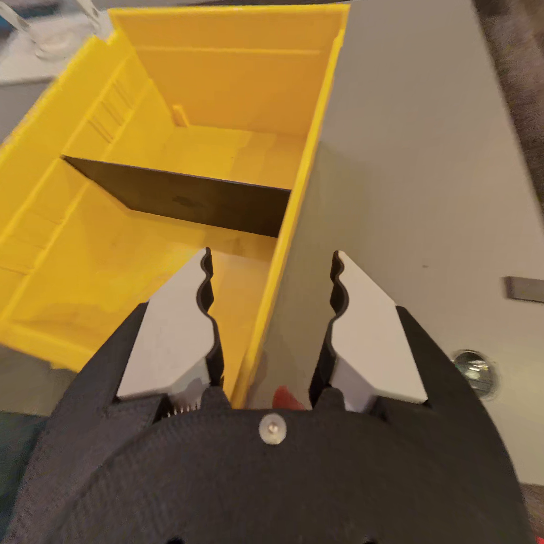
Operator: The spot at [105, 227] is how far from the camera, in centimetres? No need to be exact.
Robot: 23
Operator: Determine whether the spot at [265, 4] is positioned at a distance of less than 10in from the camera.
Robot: No.
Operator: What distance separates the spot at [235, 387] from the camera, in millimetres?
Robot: 108
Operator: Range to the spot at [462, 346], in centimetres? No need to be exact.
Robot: 18
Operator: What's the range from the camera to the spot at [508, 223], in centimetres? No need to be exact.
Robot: 20
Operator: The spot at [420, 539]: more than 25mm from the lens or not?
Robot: Yes.
